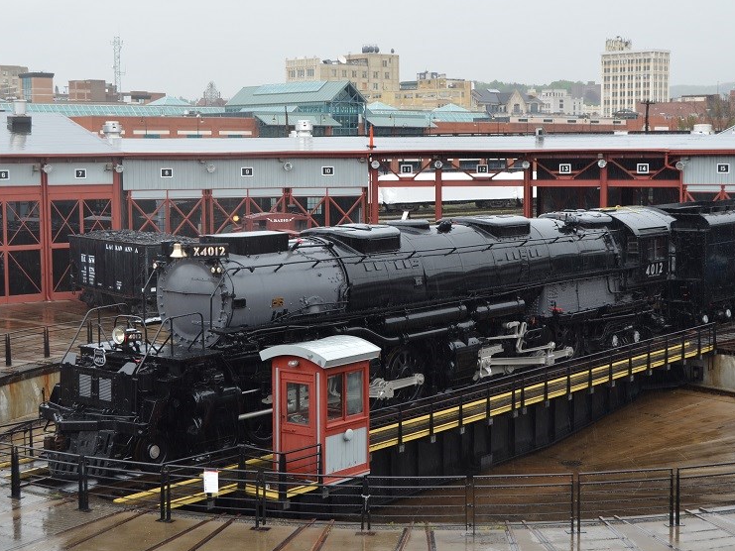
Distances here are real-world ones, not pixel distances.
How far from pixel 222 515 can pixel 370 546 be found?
303 cm

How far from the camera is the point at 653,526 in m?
17.9

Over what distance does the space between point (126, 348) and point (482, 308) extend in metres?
9.95

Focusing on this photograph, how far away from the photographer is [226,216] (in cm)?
4664

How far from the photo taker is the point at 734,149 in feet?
142

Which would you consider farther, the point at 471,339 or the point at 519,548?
the point at 471,339

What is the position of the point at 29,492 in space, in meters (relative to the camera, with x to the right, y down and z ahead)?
(-6.33, 4.05, 19.00)

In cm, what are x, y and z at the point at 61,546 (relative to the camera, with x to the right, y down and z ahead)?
(-482, 427, 1598)

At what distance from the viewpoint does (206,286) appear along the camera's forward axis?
20869mm

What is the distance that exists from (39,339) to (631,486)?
20.7 m

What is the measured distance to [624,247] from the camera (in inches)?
1274

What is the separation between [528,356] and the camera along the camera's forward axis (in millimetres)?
28925

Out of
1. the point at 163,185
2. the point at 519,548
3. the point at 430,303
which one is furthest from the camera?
the point at 163,185

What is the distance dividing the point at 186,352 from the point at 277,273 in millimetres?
2746

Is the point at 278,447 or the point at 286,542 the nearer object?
the point at 286,542

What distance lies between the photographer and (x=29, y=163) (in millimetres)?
42084

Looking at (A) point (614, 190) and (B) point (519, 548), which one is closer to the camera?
(B) point (519, 548)

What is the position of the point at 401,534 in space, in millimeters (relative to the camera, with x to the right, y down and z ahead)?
(571, 4386, 17082)

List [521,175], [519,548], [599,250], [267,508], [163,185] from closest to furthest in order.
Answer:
[519,548], [267,508], [599,250], [163,185], [521,175]

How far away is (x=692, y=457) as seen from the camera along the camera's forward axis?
27275mm

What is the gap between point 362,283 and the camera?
76.5 feet

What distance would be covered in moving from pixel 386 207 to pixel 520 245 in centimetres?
4568

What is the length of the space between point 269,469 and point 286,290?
3.83m
